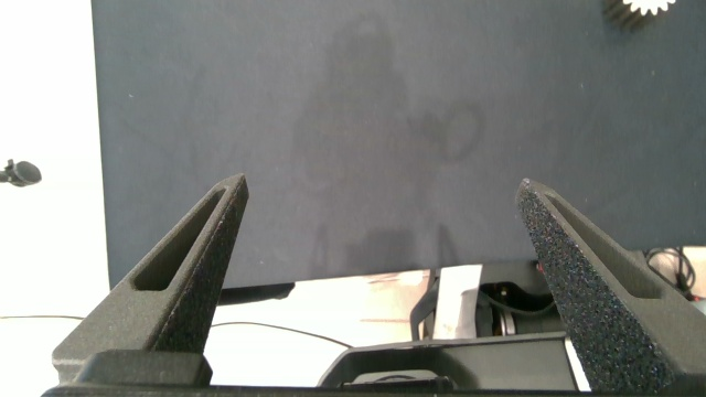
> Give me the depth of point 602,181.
30.0 centimetres, roughly.
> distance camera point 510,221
30.4 centimetres, roughly.
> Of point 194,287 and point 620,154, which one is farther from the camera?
Point 620,154 is the farther one.
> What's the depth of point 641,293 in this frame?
8.1 centimetres or so.
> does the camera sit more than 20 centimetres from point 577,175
yes
